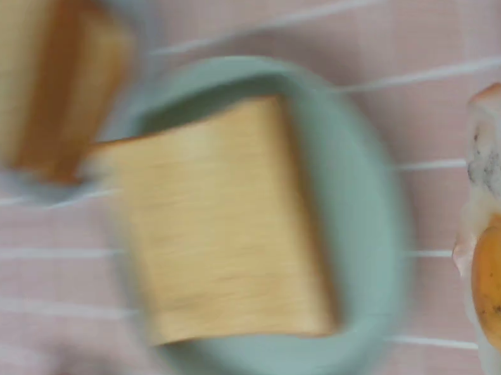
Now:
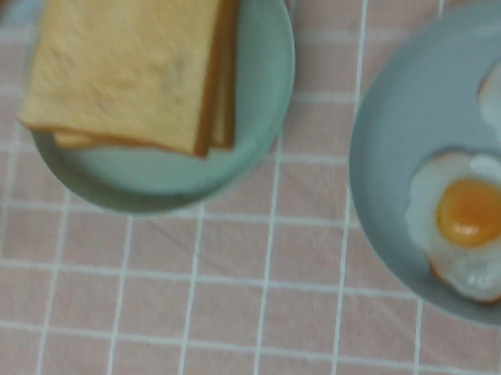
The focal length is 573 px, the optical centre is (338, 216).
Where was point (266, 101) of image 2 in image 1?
[387, 260]
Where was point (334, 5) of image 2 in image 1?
[464, 108]
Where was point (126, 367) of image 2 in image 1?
out of view
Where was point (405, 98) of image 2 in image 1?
out of view
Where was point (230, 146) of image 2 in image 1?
[348, 327]
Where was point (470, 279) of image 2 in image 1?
out of view
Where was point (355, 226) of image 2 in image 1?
out of view
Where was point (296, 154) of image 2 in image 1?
[436, 334]
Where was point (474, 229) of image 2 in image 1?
out of view
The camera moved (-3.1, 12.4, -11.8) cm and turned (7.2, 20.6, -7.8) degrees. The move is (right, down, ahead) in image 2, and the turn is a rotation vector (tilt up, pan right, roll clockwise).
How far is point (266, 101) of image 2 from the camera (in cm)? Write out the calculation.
Same point in image 1: (387, 260)
Lens distortion: small
Without the rotation = (387, 260) rotated by (-7.2, -20.6, 7.8) degrees = (164, 329)
Shift in y = 329 − 101 = 228 px
Pixels from centre = 329 − 216 = 113 px
Depth = (focal length × move down − pixels from centre × move ahead) / shift = (573 × 12.4 − 113 × (-11.8)) / 228 = (7105.2 − (-1333.4)) / 228 = 8438.6 / 228 = 37.0 cm
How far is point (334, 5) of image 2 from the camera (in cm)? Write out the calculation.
Same point in image 1: (464, 108)
Lens distortion: small
Without the rotation = (464, 108) rotated by (-7.2, -20.6, 7.8) degrees = (264, 186)
Shift in y = 186 − 5 = 181 px
Pixels from centre = 186 − 216 = -30 px
Depth = (focal length × move down − pixels from centre × move ahead) / shift = (573 × 12.4 − (-30) × (-11.8)) / 181 = (7105.2 − 354) / 181 = 6751.2 / 181 = 37.3 cm
